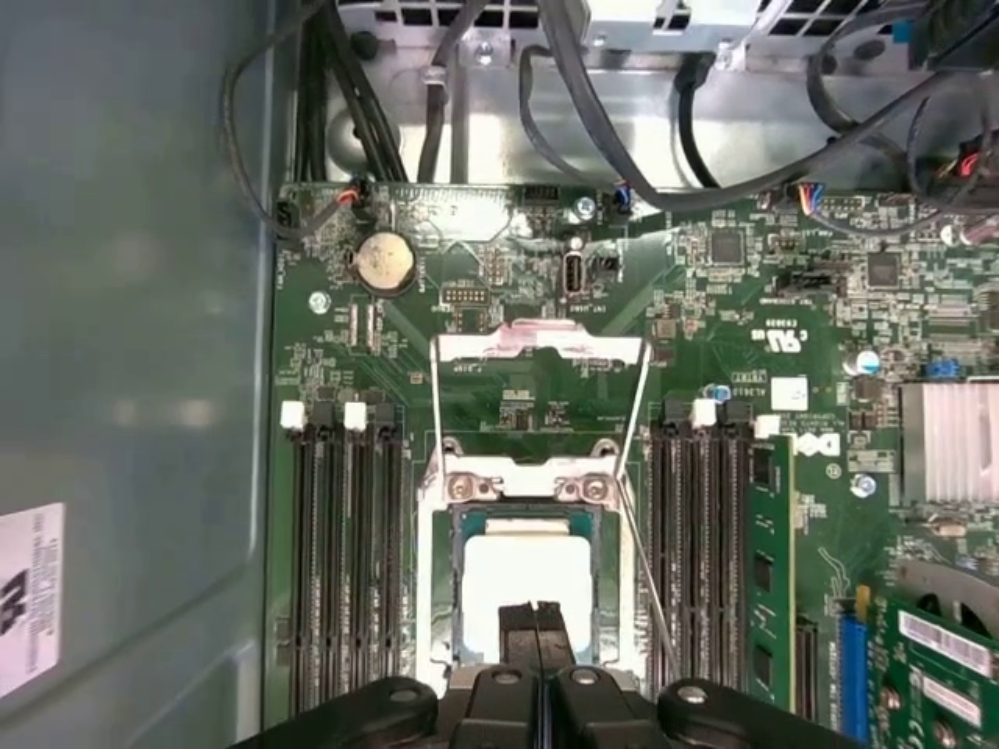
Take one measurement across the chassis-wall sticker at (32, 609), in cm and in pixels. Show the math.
Real size ≈ 3.0 cm
Edges: (32, 509), (32, 679)
Apparent size = 679 - 509 = 170 px
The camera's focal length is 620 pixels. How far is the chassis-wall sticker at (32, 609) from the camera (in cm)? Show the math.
Distance = focal length * real size / apparent size = 620 * 3.0 / 170 = 10.9 cm
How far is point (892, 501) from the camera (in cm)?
22.0
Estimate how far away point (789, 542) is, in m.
0.187
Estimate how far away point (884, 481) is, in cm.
22.1
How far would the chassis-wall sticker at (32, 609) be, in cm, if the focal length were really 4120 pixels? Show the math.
Distance = focal length * real size / apparent size = 4120 * 3.0 / 170 = 72.7 cm
